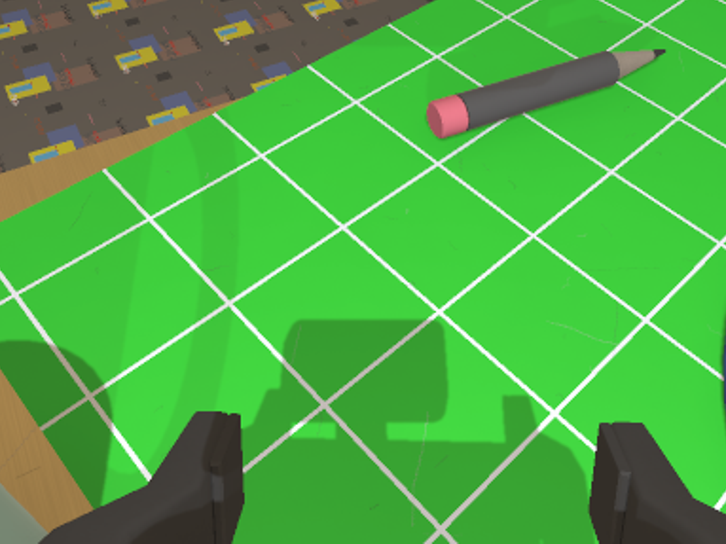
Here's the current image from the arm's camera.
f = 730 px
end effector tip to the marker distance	0.217 meters
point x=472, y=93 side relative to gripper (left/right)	Right
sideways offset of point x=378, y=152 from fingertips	0.015 meters to the left
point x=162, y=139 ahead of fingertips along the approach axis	0.191 meters
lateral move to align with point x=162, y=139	0.106 meters to the left
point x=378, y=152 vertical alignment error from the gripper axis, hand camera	0.012 meters up
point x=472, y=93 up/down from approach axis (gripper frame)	0.035 meters up
